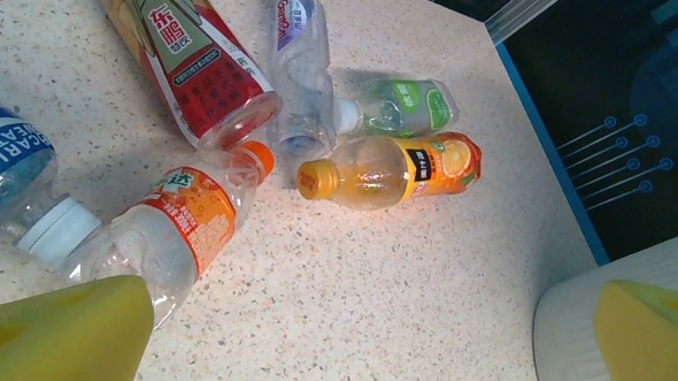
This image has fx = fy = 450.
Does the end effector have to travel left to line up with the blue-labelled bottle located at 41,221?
yes
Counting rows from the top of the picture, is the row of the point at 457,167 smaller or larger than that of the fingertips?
smaller
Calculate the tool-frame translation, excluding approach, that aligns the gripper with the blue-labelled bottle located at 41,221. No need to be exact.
left 16 cm and down 6 cm
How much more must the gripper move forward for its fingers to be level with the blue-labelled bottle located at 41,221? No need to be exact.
~10 cm
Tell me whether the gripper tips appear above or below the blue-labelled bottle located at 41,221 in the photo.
below
